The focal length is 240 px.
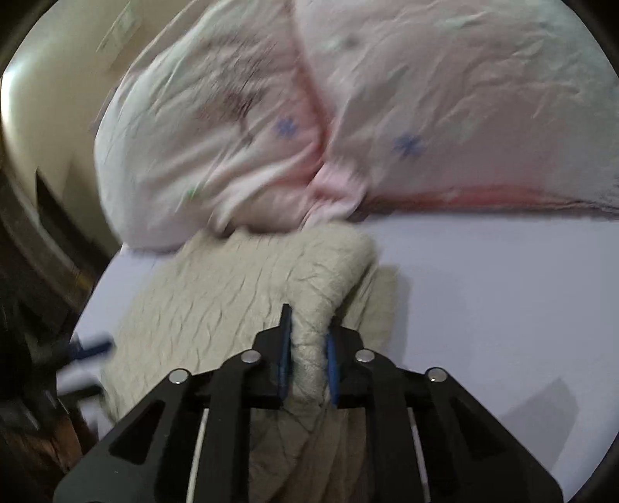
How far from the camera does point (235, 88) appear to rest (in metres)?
0.187

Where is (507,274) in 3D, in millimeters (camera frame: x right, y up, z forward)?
(146, -15, 130)

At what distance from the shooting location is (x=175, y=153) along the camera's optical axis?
9.00 inches

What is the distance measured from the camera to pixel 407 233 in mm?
193

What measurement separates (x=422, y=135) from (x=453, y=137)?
2.4 cm

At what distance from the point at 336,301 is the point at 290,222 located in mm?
152

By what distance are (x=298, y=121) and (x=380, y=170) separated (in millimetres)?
103

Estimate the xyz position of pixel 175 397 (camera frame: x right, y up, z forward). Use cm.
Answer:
(-4.0, -4.3, 5.3)

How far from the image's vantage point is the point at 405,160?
0.168 metres

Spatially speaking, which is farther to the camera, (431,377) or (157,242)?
(157,242)

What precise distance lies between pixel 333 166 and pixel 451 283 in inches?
5.70

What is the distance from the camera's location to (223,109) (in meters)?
0.200

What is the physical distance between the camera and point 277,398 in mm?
64

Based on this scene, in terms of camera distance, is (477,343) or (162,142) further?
(162,142)

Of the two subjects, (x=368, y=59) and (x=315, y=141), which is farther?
(x=315, y=141)

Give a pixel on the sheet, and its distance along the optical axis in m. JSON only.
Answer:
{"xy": [503, 290], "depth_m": 0.124}

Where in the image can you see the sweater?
[232, 294]

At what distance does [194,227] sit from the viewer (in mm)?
289

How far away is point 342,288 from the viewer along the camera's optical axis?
0.113 m
